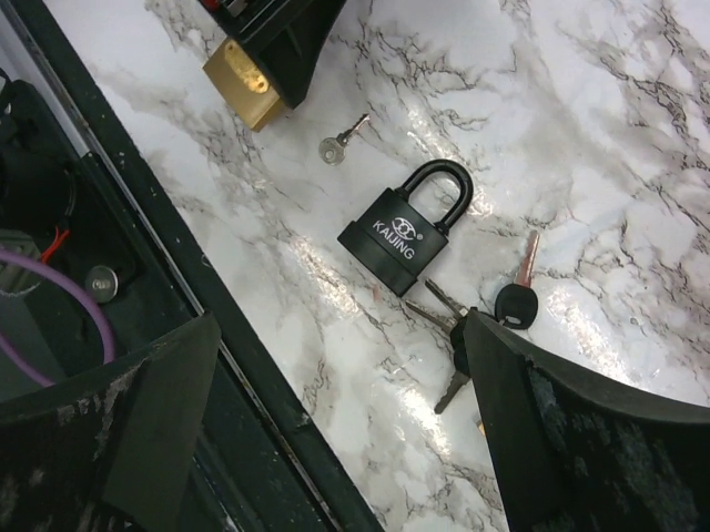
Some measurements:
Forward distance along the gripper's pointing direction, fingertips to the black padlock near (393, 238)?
Roughly 0.107 m ahead of the tips.
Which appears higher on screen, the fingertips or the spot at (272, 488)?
In the 2D image, the fingertips appear higher than the spot at (272, 488).
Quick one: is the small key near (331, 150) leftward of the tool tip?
Yes
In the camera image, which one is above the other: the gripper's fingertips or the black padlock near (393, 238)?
The black padlock near (393, 238) appears above the gripper's fingertips in the camera image.
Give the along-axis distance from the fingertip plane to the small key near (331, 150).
Around 0.180 m forward.
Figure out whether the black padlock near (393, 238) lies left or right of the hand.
Right, no doubt.
